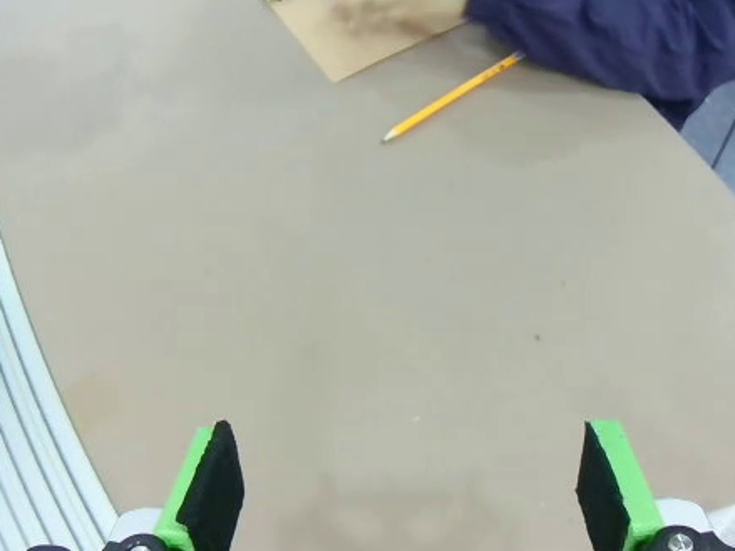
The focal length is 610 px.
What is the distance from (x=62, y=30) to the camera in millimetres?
604

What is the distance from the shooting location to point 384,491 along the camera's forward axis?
1.364ft

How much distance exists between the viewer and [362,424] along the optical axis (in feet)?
1.426

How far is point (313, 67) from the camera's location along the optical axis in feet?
1.846

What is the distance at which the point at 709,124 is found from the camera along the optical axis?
1.598 metres

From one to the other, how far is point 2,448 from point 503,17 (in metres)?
0.675

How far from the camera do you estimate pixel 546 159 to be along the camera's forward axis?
0.517 m

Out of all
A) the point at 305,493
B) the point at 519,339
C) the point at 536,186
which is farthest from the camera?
the point at 536,186

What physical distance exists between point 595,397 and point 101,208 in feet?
1.463

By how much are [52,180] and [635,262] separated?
534mm

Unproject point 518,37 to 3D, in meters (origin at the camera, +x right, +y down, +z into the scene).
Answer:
(0.137, -0.220, 0.522)

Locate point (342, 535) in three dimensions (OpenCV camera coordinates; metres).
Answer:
(-0.020, 0.183, 0.404)

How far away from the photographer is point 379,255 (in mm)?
486

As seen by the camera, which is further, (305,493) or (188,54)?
(188,54)

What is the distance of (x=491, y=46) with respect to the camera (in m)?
0.570

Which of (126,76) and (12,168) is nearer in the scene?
(12,168)

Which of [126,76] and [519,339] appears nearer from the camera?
[519,339]

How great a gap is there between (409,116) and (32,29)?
47.0cm

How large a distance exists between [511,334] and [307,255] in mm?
173

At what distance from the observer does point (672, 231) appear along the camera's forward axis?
1.600 ft

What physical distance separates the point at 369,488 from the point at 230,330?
6.28 inches

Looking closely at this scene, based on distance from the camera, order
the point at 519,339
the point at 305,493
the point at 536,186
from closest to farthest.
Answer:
the point at 305,493, the point at 519,339, the point at 536,186

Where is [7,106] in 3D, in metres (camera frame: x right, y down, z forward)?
(-0.394, -0.180, 0.564)
